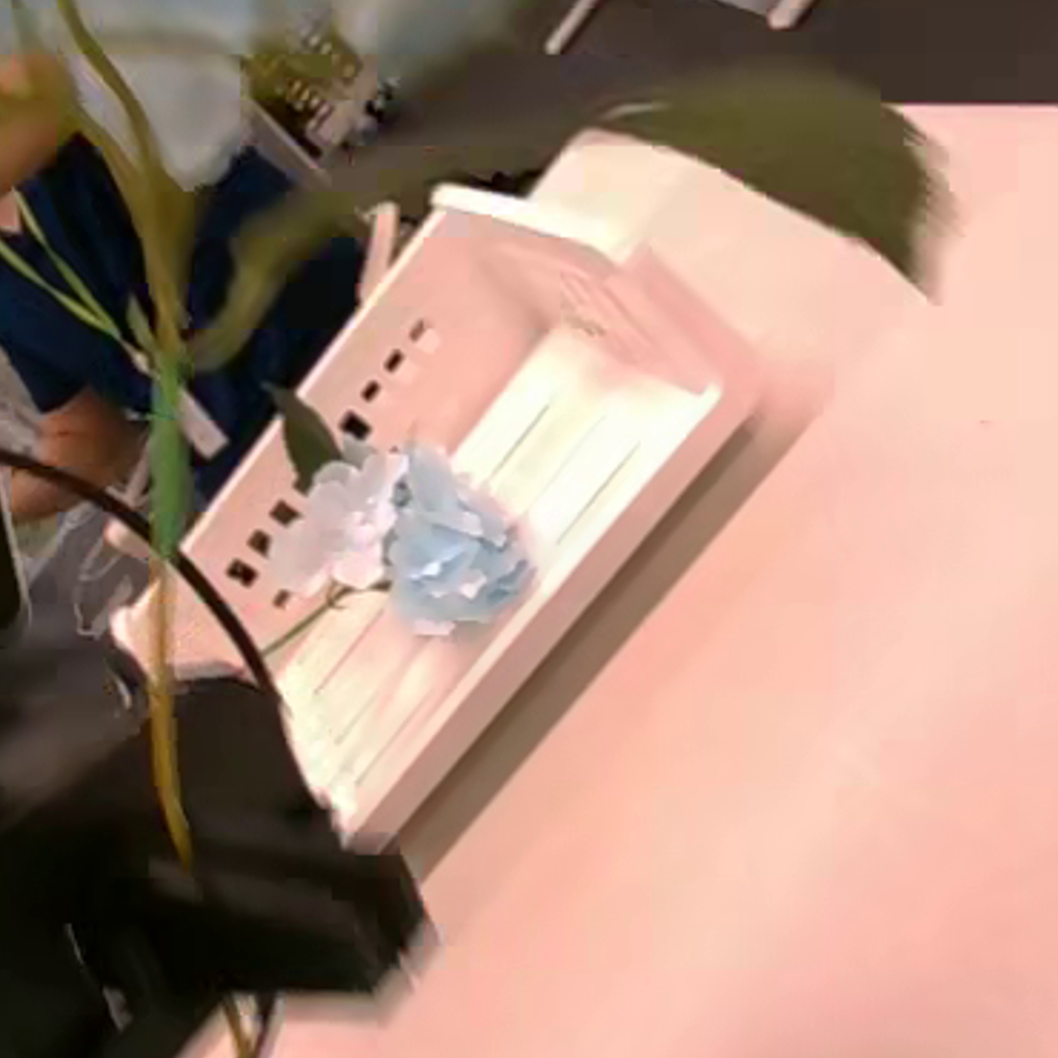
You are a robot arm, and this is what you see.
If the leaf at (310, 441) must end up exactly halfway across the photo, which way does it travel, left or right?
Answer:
Right.
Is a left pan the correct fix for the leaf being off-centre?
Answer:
Yes.
